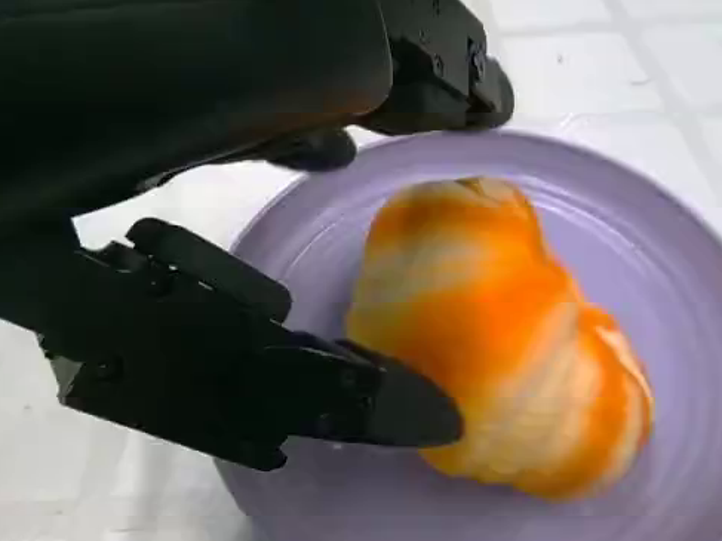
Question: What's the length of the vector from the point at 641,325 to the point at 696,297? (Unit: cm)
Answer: 2.2

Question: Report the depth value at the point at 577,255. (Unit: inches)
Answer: 9.3

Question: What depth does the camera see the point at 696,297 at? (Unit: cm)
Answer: 20.8

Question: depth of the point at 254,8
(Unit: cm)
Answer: 6.8

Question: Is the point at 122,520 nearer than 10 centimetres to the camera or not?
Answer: no

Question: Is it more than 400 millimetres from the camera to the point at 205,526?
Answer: no

